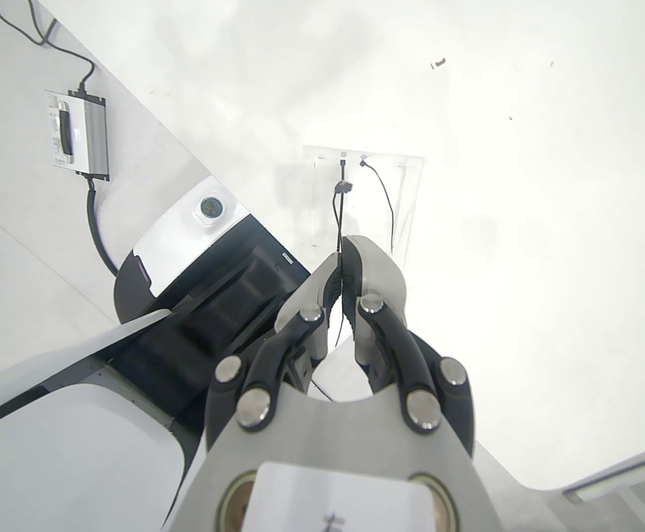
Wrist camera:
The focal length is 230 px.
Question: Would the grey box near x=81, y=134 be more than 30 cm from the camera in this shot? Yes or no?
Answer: yes

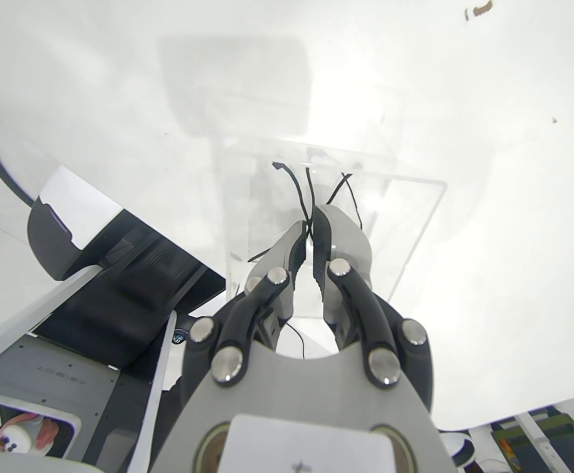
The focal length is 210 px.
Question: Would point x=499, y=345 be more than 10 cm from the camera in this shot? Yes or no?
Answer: yes

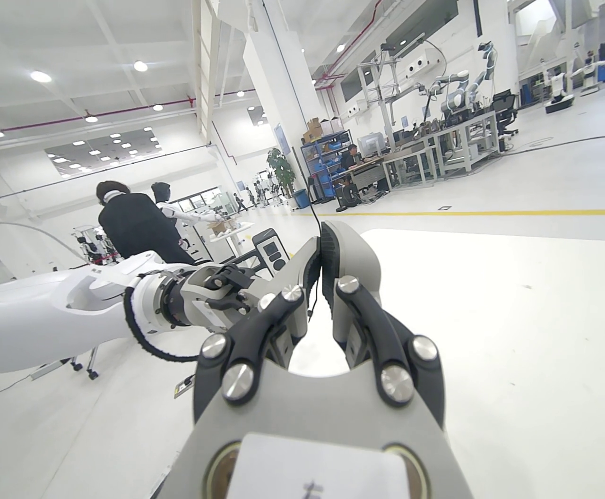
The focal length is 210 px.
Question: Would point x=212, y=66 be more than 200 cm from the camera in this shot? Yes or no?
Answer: yes

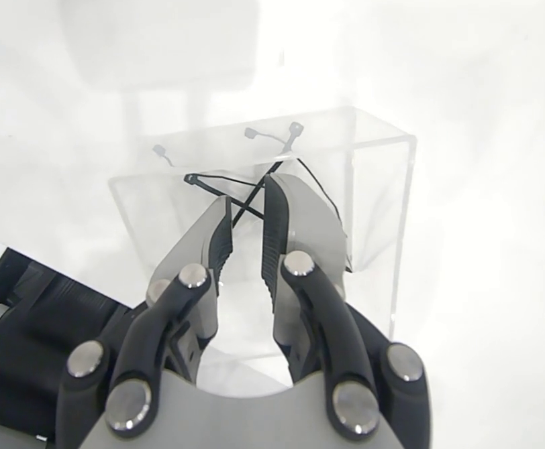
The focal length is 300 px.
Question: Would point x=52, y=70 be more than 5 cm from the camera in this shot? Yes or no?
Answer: yes

